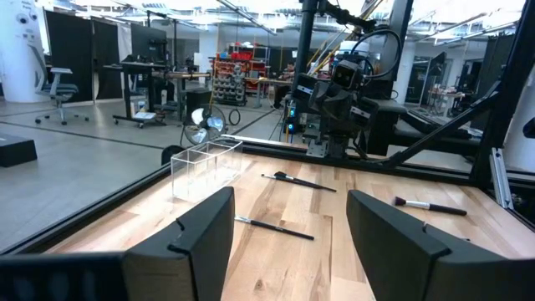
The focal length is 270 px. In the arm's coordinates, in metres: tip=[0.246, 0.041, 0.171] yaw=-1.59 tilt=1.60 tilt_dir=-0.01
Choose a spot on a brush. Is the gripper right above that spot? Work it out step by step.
Brush: at (450, 210)
Going straight down, the gripper lands: below the image
Gap right in the image ≈ 0.270 m
Gap up in the image ≈ 0.261 m
Image right, in the arm's axes = (cos(yaw), sin(yaw)) = (cos(-1.59), sin(-1.59)) = (-0.019, -1.000)
Image up, in the arm's axes = (-sin(yaw), cos(yaw)) = (1.000, -0.019)
Move = gap right · image right + gap up · image up = 0.270 · (-0.019, -1.000) + 0.261 · (1.000, -0.019) = (0.256, -0.275) m
Goal = tip + move = (0.246, 0.041) + (0.256, -0.275) = (0.502, -0.234) m
Length of the move = √(0.256² + (-0.275)²) = 0.376 m
Lined up (within 0.02 m)? 0.376 ≥ 0.02, so no
